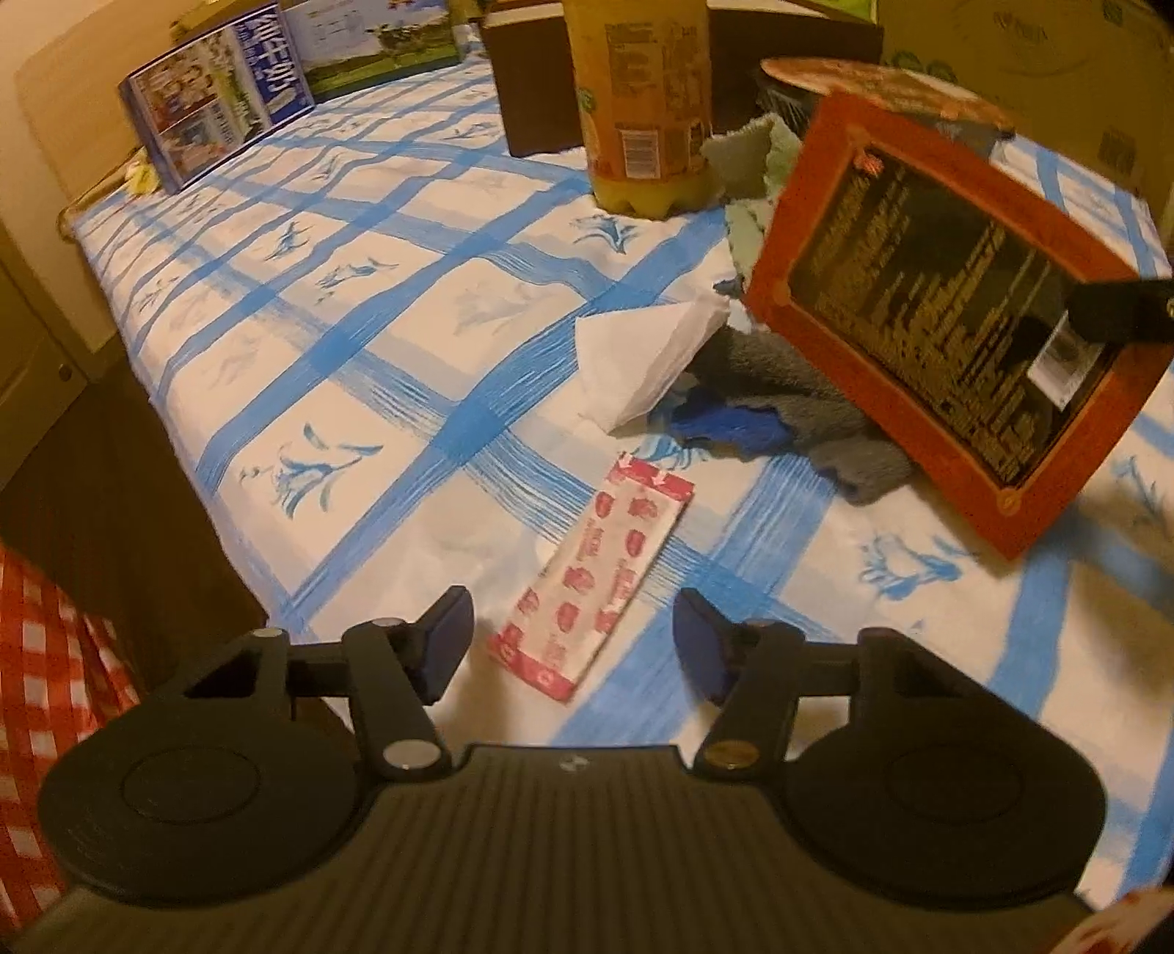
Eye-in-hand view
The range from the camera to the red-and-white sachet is 180mm.
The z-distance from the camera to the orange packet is 144mm.
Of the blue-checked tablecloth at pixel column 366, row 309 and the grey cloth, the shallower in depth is the grey cloth.
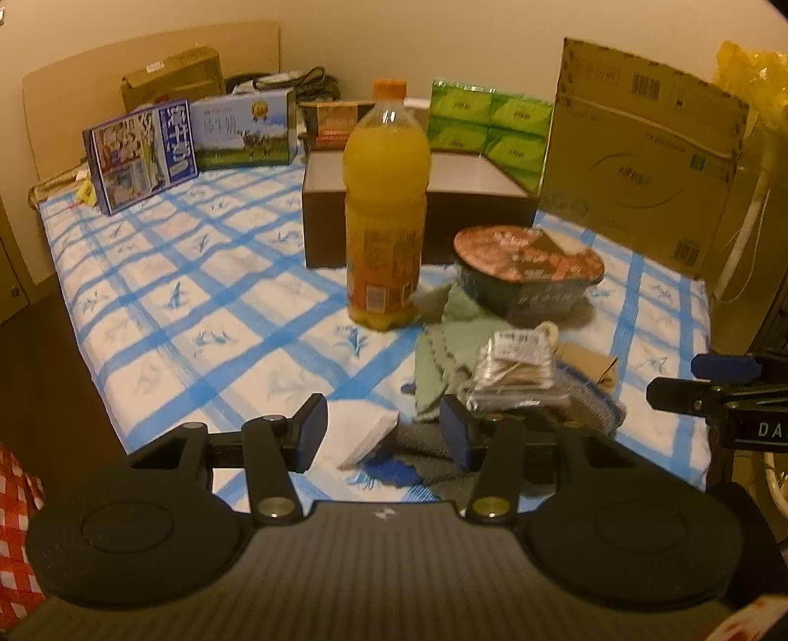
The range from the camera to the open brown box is 488mm.
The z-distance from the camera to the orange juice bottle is 340mm.
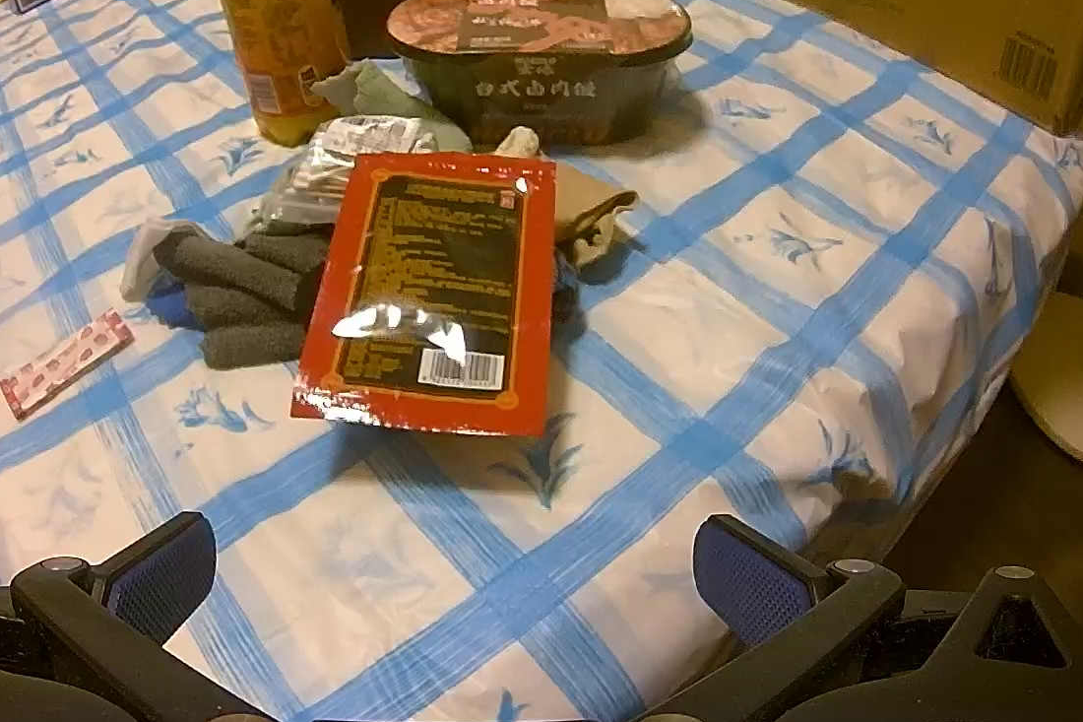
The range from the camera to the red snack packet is 342mm.
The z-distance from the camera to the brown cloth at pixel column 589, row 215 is 404mm.
